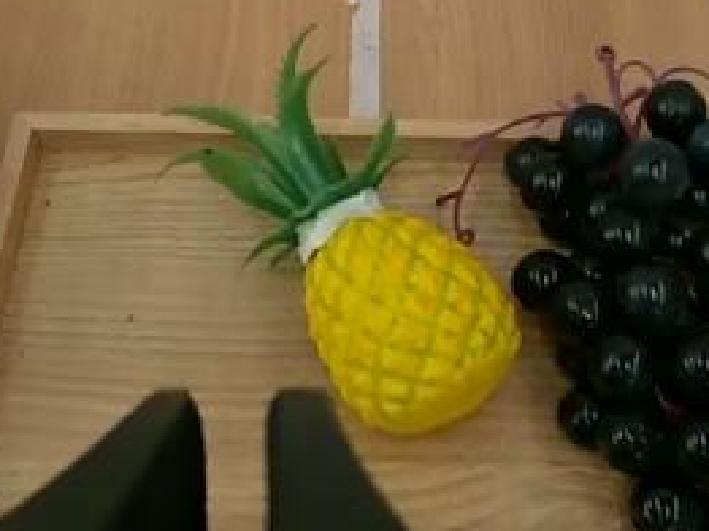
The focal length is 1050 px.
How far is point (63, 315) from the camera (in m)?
0.361
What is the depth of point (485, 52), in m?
0.432
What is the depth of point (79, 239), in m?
0.377
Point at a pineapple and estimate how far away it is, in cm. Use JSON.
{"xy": [412, 329], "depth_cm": 29.4}
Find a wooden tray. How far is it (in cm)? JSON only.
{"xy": [112, 296], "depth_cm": 36.4}
